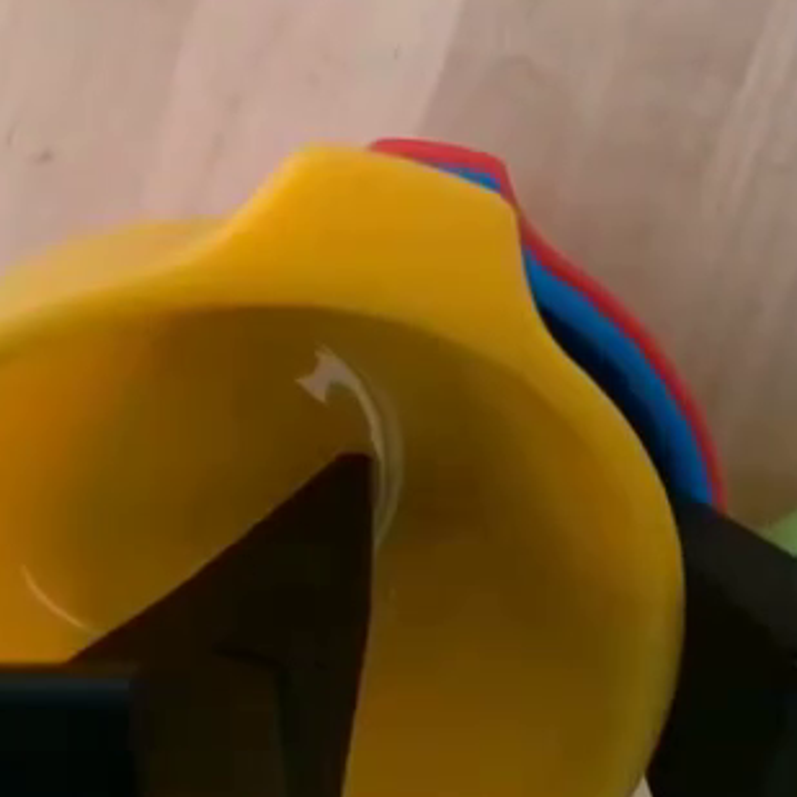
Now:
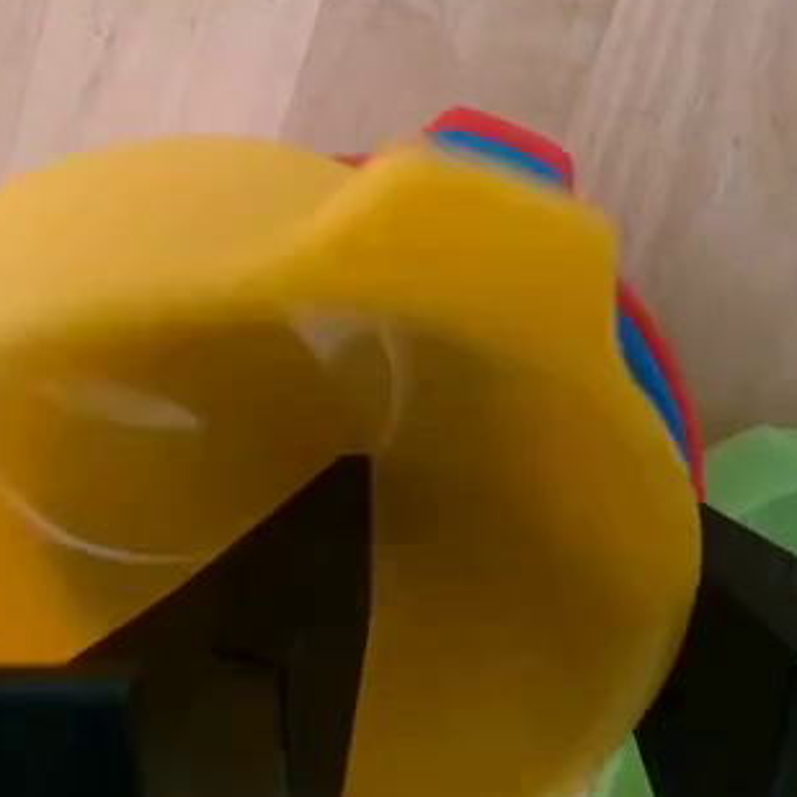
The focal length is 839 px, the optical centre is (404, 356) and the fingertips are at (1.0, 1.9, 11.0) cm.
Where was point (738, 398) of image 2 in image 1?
out of view
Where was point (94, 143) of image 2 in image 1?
[215, 205]
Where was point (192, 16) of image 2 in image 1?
[314, 74]
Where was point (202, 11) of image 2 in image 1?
[325, 70]
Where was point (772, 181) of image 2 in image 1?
out of view
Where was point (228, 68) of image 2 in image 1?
[349, 128]
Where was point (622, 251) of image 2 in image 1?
[750, 308]
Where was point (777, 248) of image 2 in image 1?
out of view
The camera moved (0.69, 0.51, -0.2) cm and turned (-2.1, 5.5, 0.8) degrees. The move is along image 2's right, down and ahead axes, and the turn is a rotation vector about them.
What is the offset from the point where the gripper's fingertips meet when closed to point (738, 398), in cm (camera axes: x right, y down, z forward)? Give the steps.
In image 1: out of view, so can't triangulate
Depth by eye ≈ 15.2 cm
Right of the camera = (x - centre x) * depth / focal length = (738 - 404) * 15.2 / 839 = 6.1 cm
Down from the camera = (y - centre y) * depth / focal length = (398 - 356) * 15.2 / 839 = 0.8 cm
Offset = (right, down, depth) - fingertips = (6.1, 0.8, 15.2) - (1.0, 1.9, 11.0) = (5.1, -1.1, 4.2) cm
Between the fingers? no
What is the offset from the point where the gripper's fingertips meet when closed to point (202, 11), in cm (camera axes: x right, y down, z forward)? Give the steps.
In image 1: (325, 70)
Lens distortion: small
Without the rotation = (325, 70) rotated by (2.1, -5.5, -0.8) degrees = (237, 33)
Disparity in x = 237 - 202 = 35 px
Pixels from centre = 237 - 404 = -167 px
Depth = (focal length * move right - pixels from centre * move ahead) / disparity = (839 * 0.69 - (-167) * (-0.2)) / 35 = (578.91 - 33.4) / 35 = 545.51 / 35 = 15.6 cm
Right of the camera = (x - centre x) * depth / focal length = (202 - 404) * 15.6 / 839 = -3.8 cm
Down from the camera = (y - centre y) * depth / focal length = (11 - 356) * 15.6 / 839 = -6.4 cm
Offset = (right, down, depth) - fingertips = (-3.8, -6.4, 15.6) - (1.0, 1.9, 11.0) = (-4.8, -8.3, 4.6) cm
Between the fingers? no
